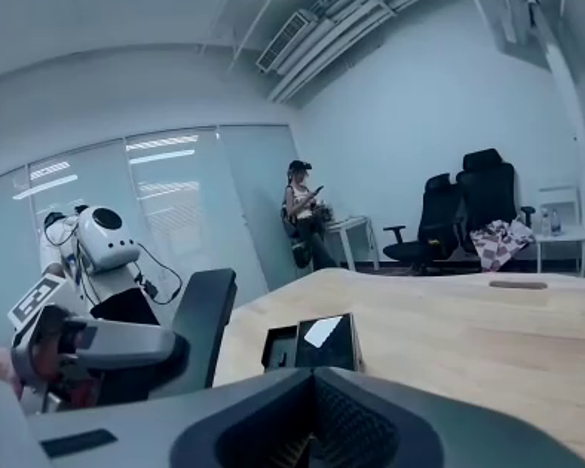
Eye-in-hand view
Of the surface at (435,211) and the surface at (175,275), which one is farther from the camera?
surface at (175,275)
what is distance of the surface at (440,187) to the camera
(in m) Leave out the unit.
1.88
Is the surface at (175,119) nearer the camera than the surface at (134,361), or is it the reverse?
surface at (134,361)
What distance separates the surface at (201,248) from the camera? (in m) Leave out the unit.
2.50
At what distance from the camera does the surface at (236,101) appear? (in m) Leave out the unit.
2.89
